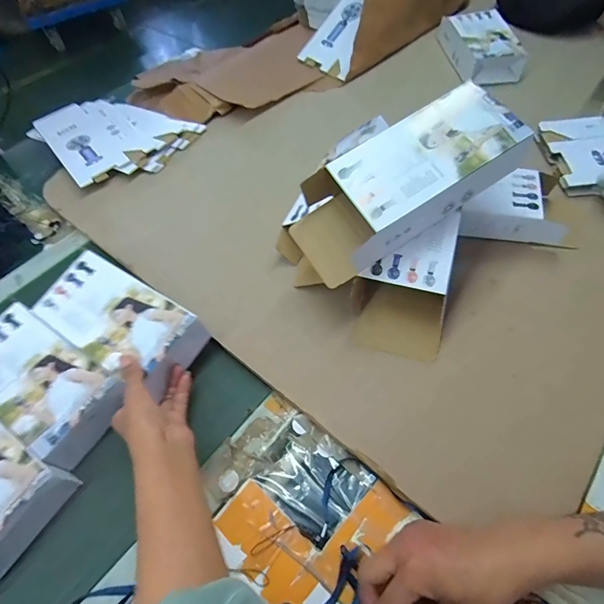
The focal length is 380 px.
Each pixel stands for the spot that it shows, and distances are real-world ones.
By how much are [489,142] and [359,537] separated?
0.402 m

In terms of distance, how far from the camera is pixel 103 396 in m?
0.406

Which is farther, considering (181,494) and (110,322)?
(110,322)

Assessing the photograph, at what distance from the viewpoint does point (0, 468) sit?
37.3cm

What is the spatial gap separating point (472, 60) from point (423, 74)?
0.303 ft

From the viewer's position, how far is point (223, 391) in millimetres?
452

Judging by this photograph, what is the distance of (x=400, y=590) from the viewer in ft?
0.947

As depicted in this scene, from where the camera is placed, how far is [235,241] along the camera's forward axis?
605 mm

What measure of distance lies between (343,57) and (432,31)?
0.716 feet

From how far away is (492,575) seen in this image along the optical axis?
11.23 inches

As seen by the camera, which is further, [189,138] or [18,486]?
[189,138]

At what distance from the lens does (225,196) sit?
606mm

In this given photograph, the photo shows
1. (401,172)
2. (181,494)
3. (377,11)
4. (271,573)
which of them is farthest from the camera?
(377,11)

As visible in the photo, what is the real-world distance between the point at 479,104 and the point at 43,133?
78.2 cm

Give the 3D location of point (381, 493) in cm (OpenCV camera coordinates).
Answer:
(7.7, 18.5, 37.4)

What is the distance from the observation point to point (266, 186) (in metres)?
0.594

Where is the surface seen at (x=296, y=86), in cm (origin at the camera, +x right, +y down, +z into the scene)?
(-1.1, -44.1, 77.6)

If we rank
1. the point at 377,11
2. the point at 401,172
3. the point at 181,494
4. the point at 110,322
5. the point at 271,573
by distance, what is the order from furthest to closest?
the point at 377,11
the point at 110,322
the point at 401,172
the point at 271,573
the point at 181,494

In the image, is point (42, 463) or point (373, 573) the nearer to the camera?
point (373, 573)

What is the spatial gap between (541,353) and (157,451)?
0.407m

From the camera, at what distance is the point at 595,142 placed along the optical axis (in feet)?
1.854

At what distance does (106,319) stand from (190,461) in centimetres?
19.8

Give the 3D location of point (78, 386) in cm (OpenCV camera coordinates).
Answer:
(-23.8, 9.0, 41.2)
